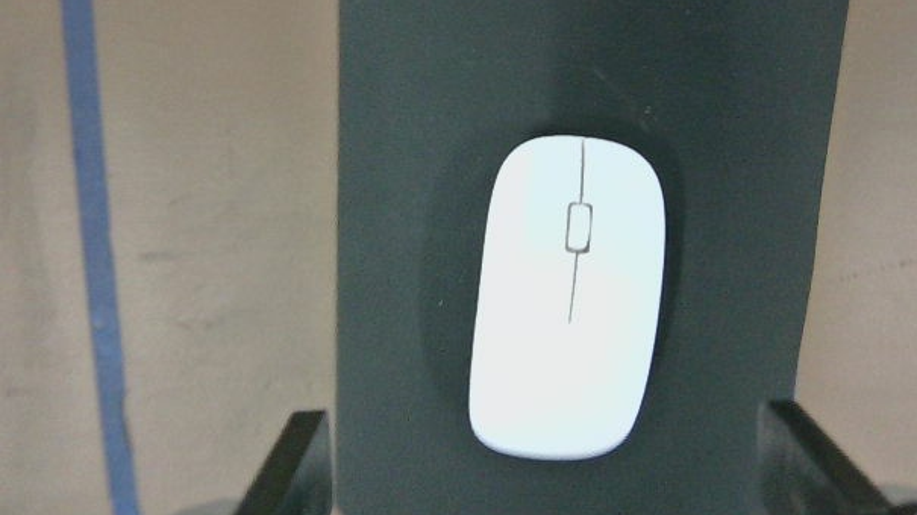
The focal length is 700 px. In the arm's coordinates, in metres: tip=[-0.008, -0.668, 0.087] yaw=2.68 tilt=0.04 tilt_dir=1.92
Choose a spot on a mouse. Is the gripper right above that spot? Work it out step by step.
Mouse: at (570, 280)
Going straight down, the gripper lands at: (522, 330)
Error right in the image ≈ 0.015 m
Error up in the image ≈ 0.017 m
Image right, in the arm's axes = (cos(yaw), sin(yaw)) = (cos(2.68), sin(2.68)) = (-0.895, 0.445)
Image up, in the arm's axes = (-sin(yaw), cos(yaw)) = (-0.445, -0.895)
Move = error right × image right + error up × image up = 0.015 × (-0.895, 0.445) + 0.017 × (-0.445, -0.895) = (-0.021, -0.009) m
Goal = tip + move = (-0.008, -0.668) + (-0.021, -0.009) = (-0.029, -0.677) m
Distance to move = √((-0.021)² + (-0.009)²) = 0.023 m
Lined up (within 0.02 m)? 0.023 ≥ 0.02, so no
